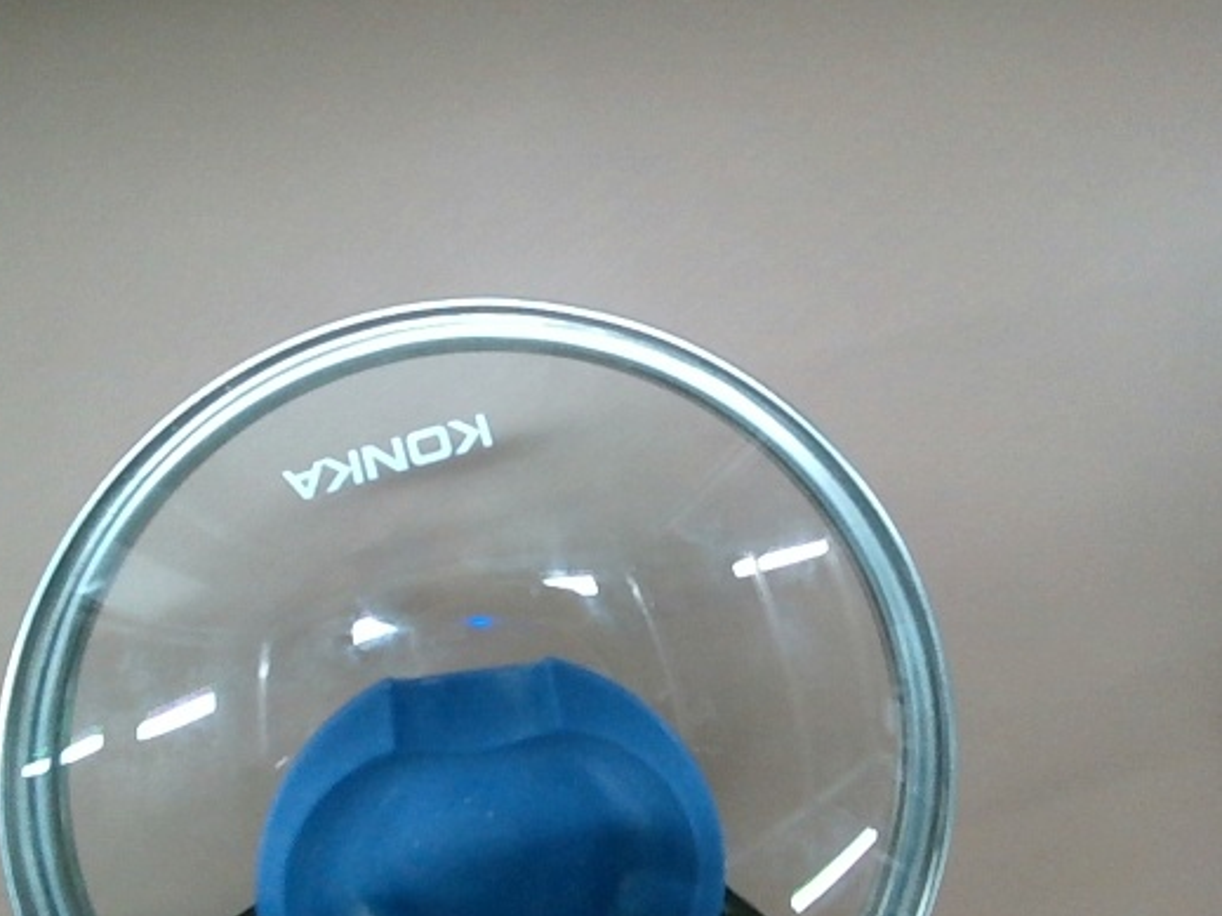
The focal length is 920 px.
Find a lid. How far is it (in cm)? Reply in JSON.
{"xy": [422, 490], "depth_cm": 26.0}
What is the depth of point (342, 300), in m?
0.307
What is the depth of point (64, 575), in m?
0.160
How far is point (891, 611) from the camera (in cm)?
17.3
